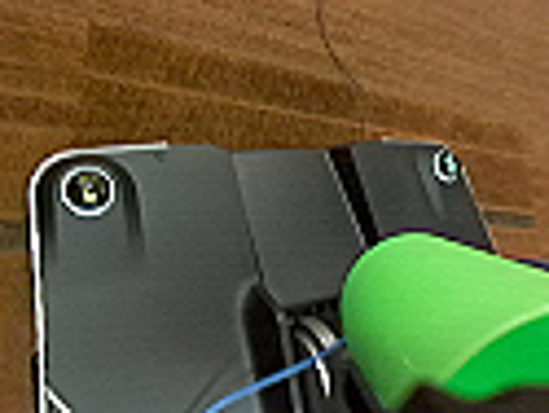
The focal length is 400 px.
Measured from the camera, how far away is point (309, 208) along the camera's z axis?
0.575 metres

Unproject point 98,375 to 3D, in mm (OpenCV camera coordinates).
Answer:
(-166, 161, 387)

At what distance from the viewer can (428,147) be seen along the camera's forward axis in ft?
2.182

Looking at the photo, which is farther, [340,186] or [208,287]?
[340,186]

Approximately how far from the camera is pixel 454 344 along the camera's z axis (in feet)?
0.390

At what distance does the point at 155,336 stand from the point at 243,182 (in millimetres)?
230

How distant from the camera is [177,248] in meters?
0.445

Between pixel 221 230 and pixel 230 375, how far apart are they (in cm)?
15.7

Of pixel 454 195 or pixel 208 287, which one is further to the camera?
pixel 454 195

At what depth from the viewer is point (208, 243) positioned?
1.498 feet

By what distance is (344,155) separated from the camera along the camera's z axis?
24.00 inches

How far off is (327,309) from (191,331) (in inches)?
7.13

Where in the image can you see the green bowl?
(476, 318)

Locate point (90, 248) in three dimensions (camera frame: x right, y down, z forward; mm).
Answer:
(-188, 43, 417)

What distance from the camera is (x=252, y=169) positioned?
567mm

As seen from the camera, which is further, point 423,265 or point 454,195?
point 454,195

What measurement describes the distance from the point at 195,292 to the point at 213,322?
0.038 meters

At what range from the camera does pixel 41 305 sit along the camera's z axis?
0.388m
